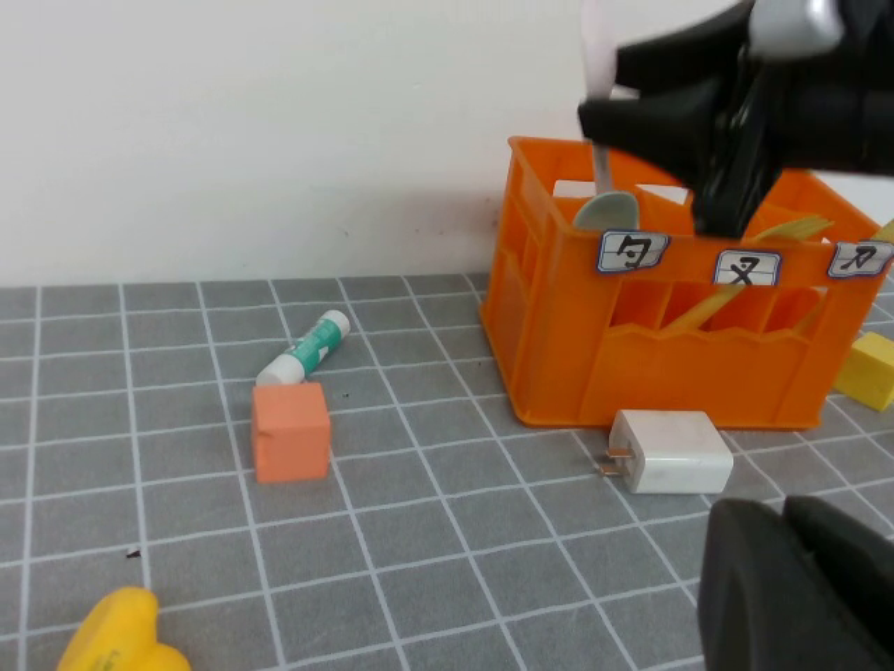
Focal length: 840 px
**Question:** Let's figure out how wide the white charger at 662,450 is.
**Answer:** 2.5 inches

